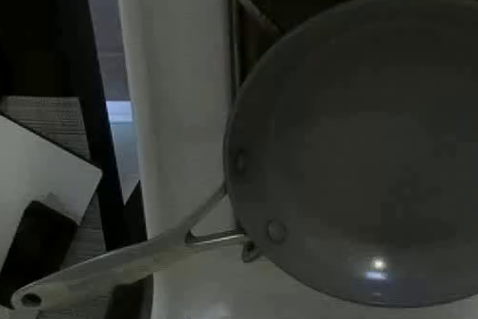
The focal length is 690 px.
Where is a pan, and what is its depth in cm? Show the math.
Pixel: (407, 134)
Edge pixels: (301, 25), (302, 282)
Size in pixels = √((302 - 301)² + (282 - 25)²) = 257 px
Actual size ≈ 17.4 cm
Distance = focal length · actual size / size in pixels = 690 · 17.4 / 257 = 46.7 cm
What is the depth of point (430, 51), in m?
0.410
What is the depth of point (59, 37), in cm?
56.7
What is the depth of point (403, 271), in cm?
48.9
